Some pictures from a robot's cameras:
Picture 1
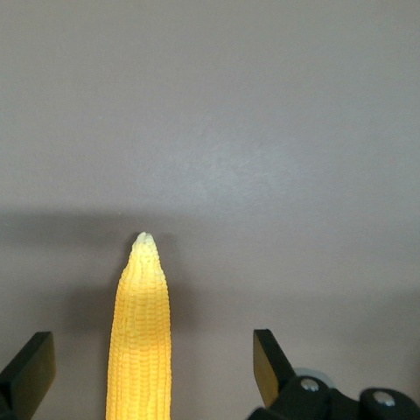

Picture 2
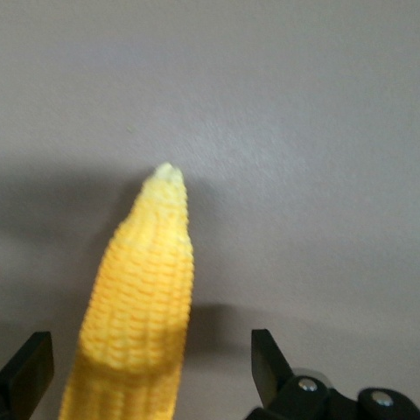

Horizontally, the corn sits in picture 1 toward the left.
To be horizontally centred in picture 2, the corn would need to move right.
